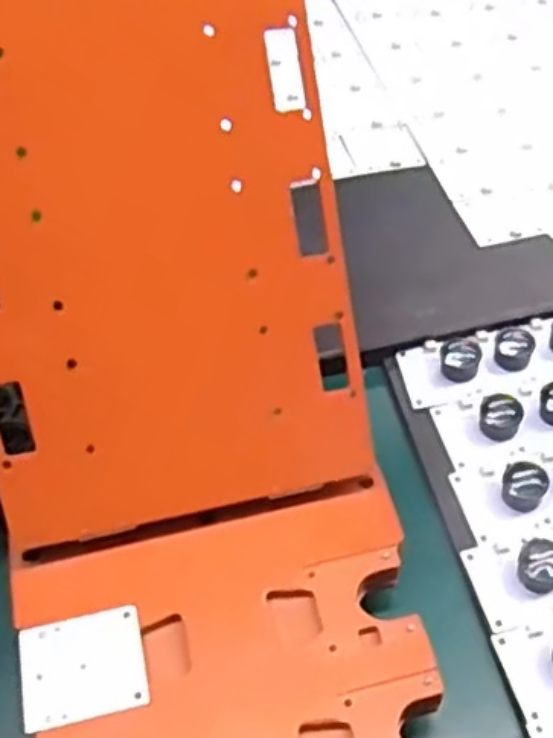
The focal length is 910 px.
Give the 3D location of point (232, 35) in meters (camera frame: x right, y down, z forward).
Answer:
(-0.017, -0.132, 0.374)

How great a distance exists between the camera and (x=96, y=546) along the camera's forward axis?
0.401m

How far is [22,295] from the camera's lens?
37.6cm

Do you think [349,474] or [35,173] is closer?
[35,173]

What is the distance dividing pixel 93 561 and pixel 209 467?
0.212 feet

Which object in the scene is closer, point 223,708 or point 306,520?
point 223,708

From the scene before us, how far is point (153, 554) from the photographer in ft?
1.314

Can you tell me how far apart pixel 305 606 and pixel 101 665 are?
86 millimetres

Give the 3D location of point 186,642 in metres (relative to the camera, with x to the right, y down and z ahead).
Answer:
(-0.037, 0.114, 0.374)

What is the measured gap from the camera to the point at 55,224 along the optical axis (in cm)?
37.4

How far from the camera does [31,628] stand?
378 millimetres

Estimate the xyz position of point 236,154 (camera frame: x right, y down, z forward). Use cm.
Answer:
(-1.5, -8.7, 38.2)

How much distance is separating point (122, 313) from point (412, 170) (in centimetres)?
28.7

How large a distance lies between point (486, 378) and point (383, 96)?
0.264 meters

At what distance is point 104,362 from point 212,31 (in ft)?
0.457

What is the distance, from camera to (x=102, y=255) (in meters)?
0.381

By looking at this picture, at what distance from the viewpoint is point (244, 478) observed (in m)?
0.402

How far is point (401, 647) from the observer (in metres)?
0.369

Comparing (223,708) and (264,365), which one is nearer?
(223,708)

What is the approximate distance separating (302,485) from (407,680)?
97 mm

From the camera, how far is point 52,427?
0.386 meters
